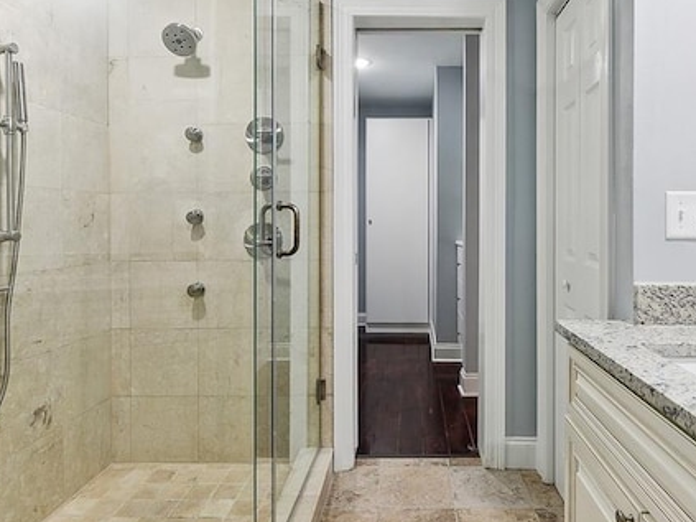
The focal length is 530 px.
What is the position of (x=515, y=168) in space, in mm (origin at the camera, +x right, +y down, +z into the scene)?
(774, -424, 2346)

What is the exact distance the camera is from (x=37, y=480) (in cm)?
162

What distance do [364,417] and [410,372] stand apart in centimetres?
99

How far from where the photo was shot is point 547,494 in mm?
2171

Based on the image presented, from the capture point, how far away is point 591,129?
1752 mm

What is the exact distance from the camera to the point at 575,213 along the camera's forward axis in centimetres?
196

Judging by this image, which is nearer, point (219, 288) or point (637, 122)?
point (637, 122)

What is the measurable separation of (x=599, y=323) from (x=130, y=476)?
1510mm

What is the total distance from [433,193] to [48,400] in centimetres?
359

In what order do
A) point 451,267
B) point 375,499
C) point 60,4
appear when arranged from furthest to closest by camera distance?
point 451,267 > point 375,499 > point 60,4

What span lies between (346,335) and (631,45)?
1.65m

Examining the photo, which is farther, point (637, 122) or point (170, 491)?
point (170, 491)

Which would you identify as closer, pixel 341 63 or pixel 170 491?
pixel 170 491

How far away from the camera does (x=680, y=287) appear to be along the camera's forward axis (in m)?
1.26

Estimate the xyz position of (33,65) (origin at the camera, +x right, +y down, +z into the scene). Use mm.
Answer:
(-847, -536, 1510)

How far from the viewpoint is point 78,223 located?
1.70 metres

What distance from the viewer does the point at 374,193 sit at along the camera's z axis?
5.38 m

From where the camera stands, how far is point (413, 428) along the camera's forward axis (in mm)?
2938

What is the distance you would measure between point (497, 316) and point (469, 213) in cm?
109

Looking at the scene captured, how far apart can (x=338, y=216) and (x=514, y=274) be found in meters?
0.85

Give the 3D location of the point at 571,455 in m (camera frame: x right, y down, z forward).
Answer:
(0.53, 0.46, 1.23)

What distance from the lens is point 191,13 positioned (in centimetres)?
179

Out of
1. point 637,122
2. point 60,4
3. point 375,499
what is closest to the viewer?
point 637,122
